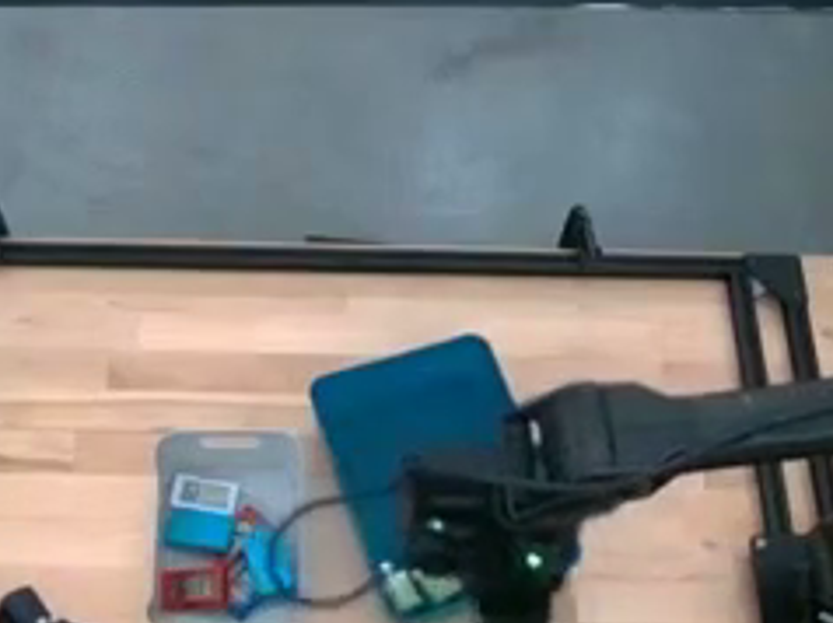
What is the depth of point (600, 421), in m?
0.675
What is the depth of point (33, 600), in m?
0.649
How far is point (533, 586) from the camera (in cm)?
80.1
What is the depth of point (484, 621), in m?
0.790
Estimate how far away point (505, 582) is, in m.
0.807
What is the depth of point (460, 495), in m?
0.723
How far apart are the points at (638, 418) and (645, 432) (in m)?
0.010
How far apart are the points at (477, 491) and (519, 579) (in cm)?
10.6
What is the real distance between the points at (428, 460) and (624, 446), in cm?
12.2
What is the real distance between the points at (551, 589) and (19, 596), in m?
0.379
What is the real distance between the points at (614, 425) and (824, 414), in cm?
12.0
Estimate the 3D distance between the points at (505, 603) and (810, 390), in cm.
26.3
